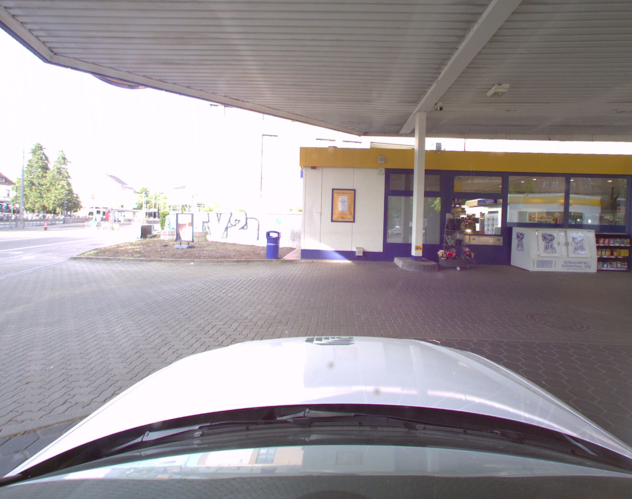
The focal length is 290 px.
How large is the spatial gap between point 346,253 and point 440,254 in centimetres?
281

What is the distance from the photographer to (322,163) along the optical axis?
9.10 meters

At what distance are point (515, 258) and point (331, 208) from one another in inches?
229

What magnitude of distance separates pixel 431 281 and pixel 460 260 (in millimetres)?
1845

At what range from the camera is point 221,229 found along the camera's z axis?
1805cm

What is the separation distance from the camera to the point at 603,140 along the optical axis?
9.89m

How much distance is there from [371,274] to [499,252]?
4635 mm

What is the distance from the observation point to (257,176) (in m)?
39.1

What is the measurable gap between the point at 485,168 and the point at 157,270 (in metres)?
10.3

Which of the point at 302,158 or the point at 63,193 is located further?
the point at 63,193

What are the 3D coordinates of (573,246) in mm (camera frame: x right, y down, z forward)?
(7221, -88, 8007)

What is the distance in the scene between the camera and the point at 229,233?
1756 centimetres

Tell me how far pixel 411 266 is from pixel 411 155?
348 cm

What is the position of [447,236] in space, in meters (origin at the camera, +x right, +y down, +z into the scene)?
(3.72, -0.36, 8.16)

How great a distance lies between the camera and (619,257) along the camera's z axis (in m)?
8.66

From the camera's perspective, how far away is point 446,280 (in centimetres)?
694

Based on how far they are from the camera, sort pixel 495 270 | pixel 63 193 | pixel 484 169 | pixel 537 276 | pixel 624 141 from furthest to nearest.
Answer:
pixel 63 193 → pixel 624 141 → pixel 484 169 → pixel 495 270 → pixel 537 276

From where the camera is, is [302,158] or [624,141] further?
[624,141]

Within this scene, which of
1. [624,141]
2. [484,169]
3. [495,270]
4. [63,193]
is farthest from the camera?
[63,193]

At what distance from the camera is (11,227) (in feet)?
102

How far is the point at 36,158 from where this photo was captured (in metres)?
63.4

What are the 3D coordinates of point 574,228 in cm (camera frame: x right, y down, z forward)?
(762, -62, 838)

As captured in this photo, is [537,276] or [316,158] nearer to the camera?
[537,276]
